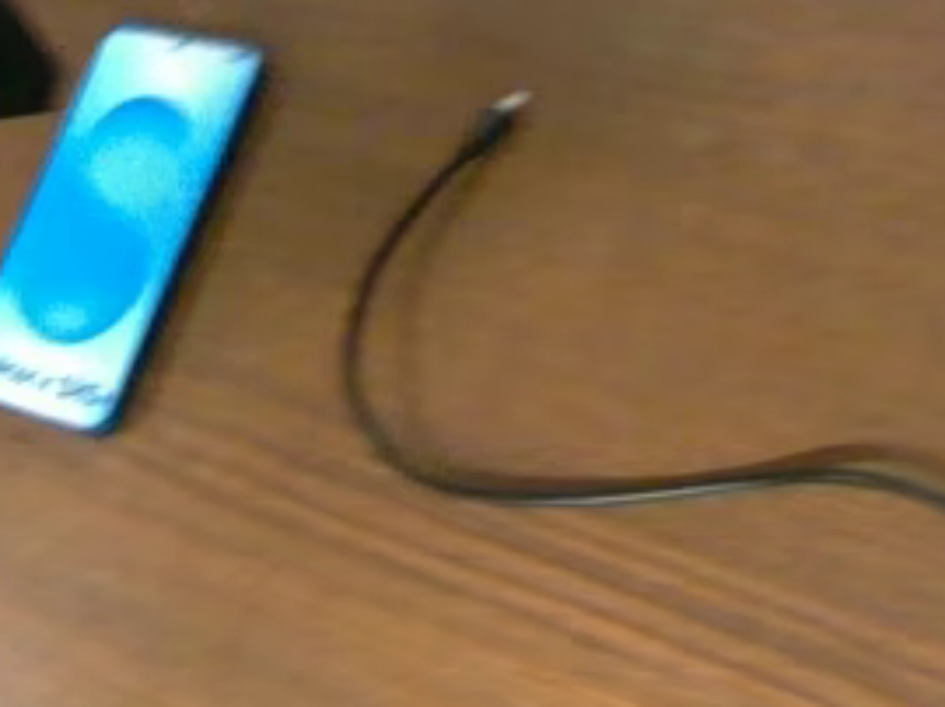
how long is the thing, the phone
15.8cm
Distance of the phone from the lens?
41.8cm
